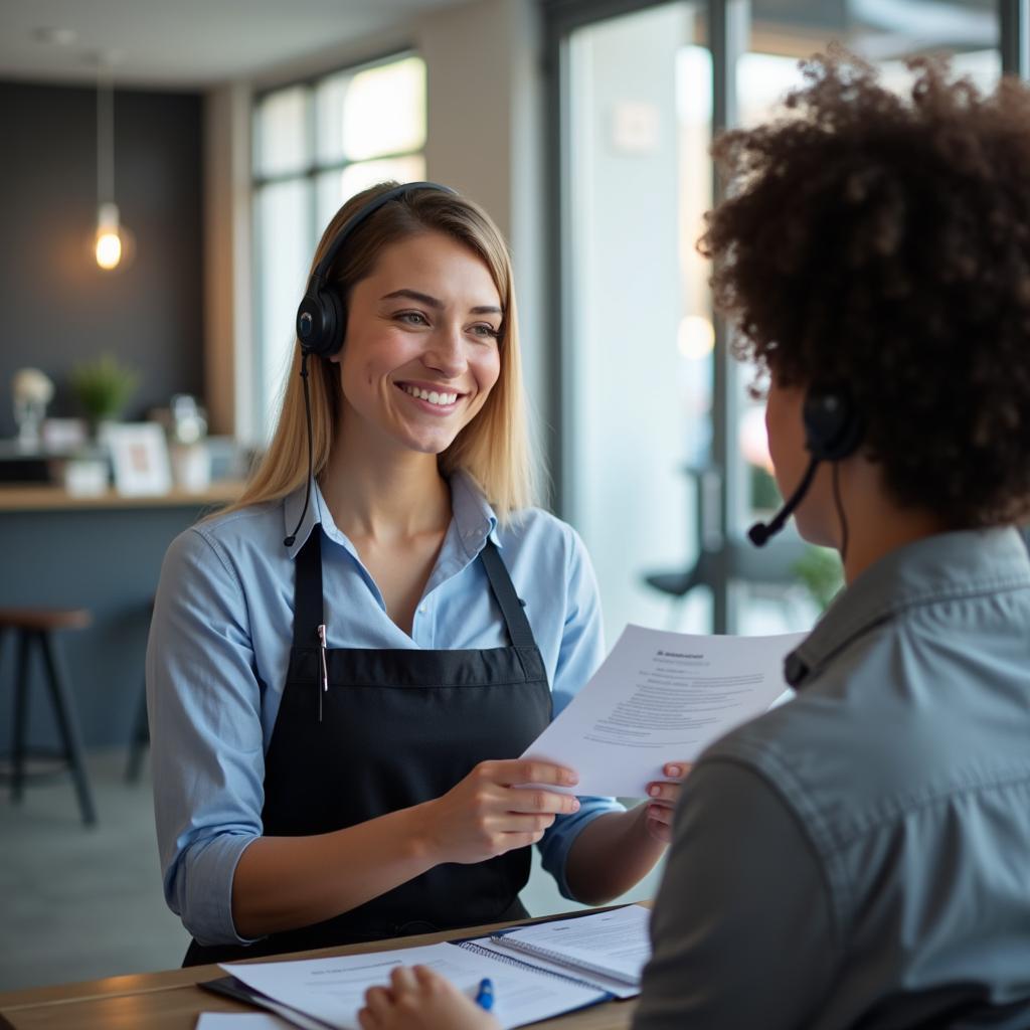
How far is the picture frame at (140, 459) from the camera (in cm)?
609.0
